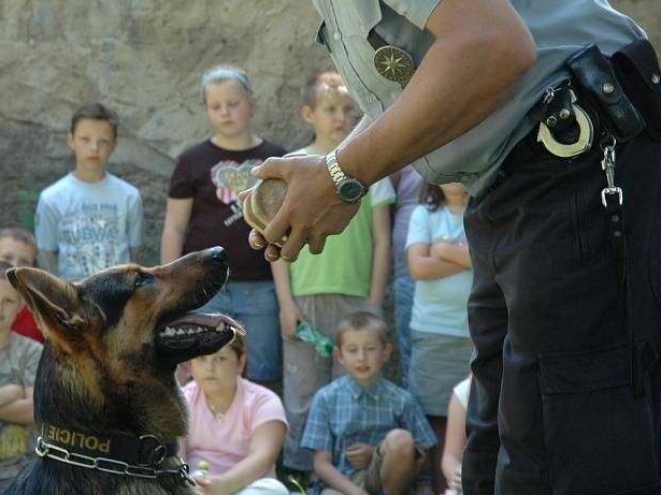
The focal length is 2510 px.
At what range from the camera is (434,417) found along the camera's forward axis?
13.5 m

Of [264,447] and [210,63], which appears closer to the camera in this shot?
[264,447]

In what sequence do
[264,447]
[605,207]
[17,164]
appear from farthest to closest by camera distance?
[17,164], [264,447], [605,207]

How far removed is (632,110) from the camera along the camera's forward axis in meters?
5.14

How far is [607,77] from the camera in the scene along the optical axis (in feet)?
16.9

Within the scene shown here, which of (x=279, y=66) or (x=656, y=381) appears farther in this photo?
(x=279, y=66)

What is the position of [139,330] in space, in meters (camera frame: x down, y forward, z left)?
(0.26, 7.81, 0.60)

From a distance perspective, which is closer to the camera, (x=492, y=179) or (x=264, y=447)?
(x=492, y=179)

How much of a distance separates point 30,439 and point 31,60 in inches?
130

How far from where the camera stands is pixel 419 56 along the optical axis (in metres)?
5.40

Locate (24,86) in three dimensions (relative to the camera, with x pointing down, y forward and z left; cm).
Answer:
(-100, 1556, 190)

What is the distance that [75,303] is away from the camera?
7527 mm

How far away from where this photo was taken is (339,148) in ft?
17.3

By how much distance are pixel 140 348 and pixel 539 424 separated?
2.72 m

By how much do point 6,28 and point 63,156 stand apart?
87 cm

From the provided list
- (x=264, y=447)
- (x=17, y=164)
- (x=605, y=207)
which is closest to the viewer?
(x=605, y=207)

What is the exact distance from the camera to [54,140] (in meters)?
15.6

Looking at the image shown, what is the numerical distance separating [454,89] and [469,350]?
8437 millimetres

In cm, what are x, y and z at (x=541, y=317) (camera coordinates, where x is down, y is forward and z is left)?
(15, 522, -44)

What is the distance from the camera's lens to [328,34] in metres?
5.96

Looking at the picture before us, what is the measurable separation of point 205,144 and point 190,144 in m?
1.19

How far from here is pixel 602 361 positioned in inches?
202

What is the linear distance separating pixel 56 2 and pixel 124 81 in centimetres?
64
